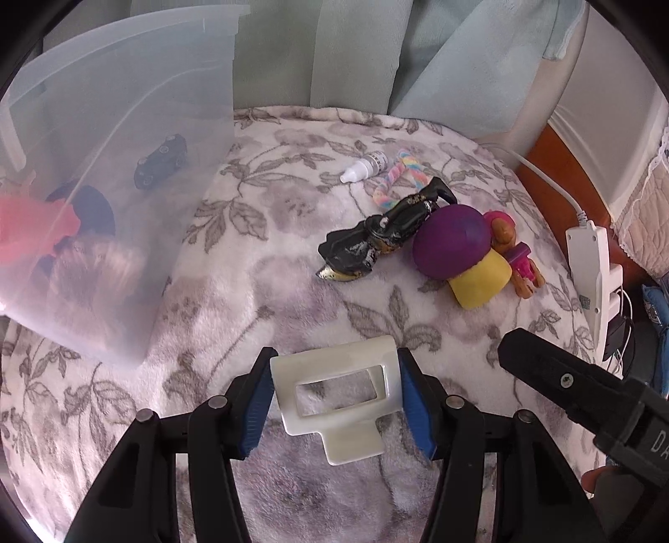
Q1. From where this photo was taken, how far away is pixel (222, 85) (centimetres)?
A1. 15.9 cm

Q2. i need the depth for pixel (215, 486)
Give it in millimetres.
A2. 41 mm

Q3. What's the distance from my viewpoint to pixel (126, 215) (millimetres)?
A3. 98 mm

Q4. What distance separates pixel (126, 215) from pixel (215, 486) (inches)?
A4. 5.1 in

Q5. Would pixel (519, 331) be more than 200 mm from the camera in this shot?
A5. no

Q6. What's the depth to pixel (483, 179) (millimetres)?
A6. 263 mm

